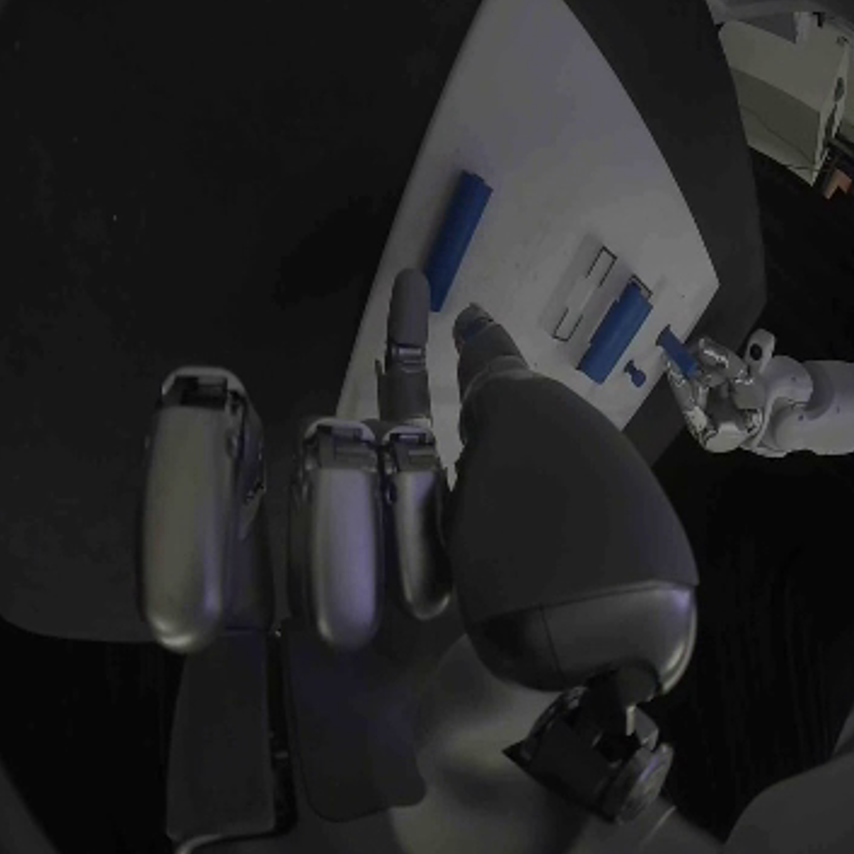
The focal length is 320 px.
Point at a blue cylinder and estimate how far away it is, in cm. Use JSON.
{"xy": [622, 322], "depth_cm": 19.4}
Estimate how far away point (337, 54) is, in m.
0.083
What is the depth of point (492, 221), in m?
0.145
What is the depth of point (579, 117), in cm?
12.9
